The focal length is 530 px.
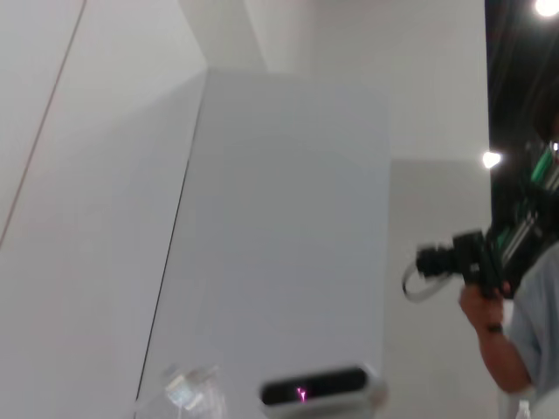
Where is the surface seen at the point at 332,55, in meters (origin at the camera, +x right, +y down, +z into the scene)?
(0.252, -0.675, 2.298)

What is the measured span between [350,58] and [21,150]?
6.215ft

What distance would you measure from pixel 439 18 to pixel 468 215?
98.5 cm

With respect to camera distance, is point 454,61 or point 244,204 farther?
point 454,61

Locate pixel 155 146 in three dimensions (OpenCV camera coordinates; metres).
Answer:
(-0.204, -0.114, 0.923)

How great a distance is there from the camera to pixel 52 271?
64.8 cm

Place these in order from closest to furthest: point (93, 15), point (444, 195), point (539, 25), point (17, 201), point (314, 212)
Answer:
1. point (17, 201)
2. point (93, 15)
3. point (314, 212)
4. point (444, 195)
5. point (539, 25)

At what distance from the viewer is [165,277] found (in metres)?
0.954

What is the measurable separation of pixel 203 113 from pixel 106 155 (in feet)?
1.229

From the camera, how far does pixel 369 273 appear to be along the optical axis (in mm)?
954

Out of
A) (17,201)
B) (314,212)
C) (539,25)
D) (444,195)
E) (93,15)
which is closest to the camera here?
(17,201)

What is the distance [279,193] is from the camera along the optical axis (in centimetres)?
102.7

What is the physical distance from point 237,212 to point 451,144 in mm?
1343

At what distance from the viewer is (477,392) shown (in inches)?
63.96

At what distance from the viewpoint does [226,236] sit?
38.89 inches

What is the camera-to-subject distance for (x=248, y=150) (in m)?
1.070

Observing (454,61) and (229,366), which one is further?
(454,61)

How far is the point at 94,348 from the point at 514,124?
459.8cm

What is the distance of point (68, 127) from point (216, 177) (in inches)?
15.54

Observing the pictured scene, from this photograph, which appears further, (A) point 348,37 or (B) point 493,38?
(B) point 493,38

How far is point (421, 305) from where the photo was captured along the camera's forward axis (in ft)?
5.733

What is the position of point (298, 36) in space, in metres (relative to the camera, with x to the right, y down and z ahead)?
(0.099, -0.710, 2.156)

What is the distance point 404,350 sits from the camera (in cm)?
168.1
